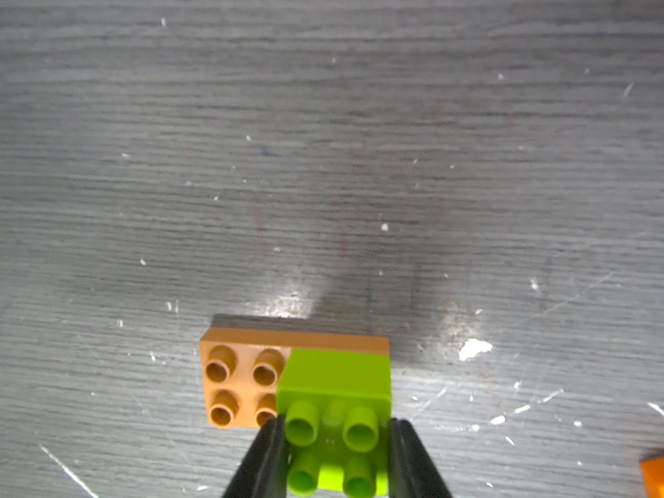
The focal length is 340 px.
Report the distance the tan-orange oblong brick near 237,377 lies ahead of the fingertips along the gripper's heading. About 2.0 cm.
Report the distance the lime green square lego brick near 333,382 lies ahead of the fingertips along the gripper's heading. About 0.7 cm.
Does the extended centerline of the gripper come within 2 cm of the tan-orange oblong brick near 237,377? No.
